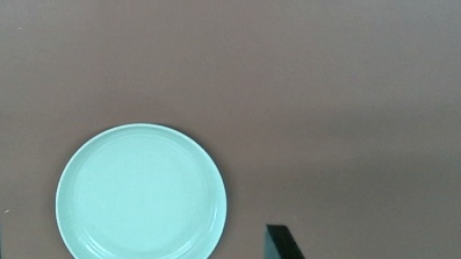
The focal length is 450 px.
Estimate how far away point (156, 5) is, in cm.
52.2
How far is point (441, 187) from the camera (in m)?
0.54
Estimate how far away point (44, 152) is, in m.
0.54
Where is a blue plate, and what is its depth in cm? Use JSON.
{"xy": [141, 192], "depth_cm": 53.5}
